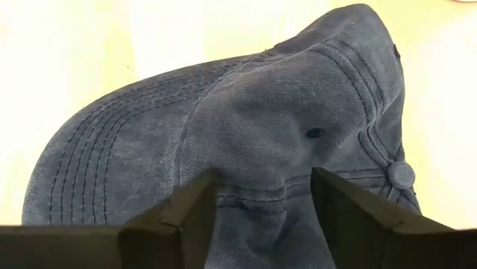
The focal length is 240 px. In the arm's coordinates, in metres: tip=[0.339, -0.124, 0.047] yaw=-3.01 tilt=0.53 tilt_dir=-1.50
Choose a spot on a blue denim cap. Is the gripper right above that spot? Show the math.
Blue denim cap: pixel (246, 149)
Where the gripper would land: (261, 178)
Offset right in the picture ≈ -0.007 m
Offset up in the picture ≈ 0.012 m
Picture right, in the arm's axes = (cos(yaw), sin(yaw)) = (cos(-3.01), sin(-3.01)) = (-0.991, -0.131)
Picture up, in the arm's axes = (-sin(yaw), cos(yaw)) = (0.131, -0.991)
Move = offset right × picture right + offset up × picture up = -0.007 × (-0.991, -0.131) + 0.012 × (0.131, -0.991) = (0.009, -0.011) m
Target = tip + move = (0.339, -0.124) + (0.009, -0.011) = (0.348, -0.135) m
Length of the move = √(0.009² + (-0.011)²) = 0.014 m
Lined up (within 0.02 m)? 0.014 < 0.02, so yes
